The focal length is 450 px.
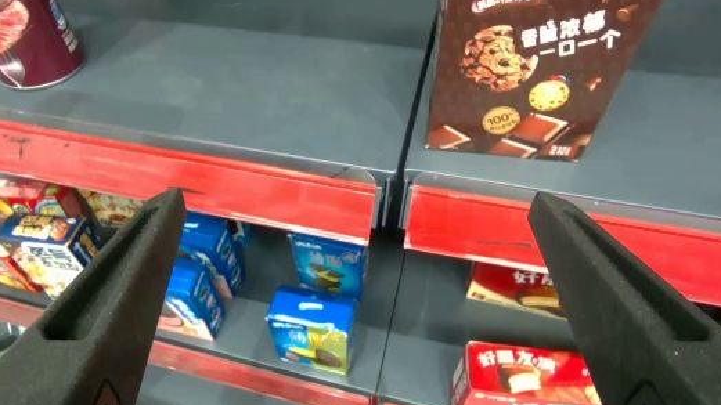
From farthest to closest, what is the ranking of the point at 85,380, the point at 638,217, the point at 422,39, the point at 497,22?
the point at 422,39
the point at 638,217
the point at 497,22
the point at 85,380

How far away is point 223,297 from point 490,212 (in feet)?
1.578

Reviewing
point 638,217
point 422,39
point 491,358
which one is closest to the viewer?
point 638,217

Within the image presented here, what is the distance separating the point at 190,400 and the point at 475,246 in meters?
0.656

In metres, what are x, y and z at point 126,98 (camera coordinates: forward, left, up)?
(0.325, 0.174, 0.077)

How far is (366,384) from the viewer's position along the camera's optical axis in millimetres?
604

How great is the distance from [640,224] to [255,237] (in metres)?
0.578

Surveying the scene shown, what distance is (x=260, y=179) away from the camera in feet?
0.945

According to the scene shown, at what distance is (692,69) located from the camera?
35.1 centimetres

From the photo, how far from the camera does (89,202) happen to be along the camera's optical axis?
71.3 cm

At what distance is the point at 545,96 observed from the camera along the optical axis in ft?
0.841

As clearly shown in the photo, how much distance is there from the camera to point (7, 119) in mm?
319

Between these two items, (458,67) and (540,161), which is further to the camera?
(540,161)

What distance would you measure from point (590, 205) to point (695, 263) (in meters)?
0.069

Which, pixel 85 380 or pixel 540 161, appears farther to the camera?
pixel 540 161

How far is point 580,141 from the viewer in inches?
11.09

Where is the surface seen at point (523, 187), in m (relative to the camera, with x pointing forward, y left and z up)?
(0.281, -0.098, 0.009)

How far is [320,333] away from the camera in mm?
539

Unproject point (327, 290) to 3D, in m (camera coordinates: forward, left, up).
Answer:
(0.658, 0.050, -0.130)

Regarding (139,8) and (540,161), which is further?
(139,8)

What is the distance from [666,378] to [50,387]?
9.6cm

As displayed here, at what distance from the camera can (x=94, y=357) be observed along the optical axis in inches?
2.72

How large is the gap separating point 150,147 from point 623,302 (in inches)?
11.28
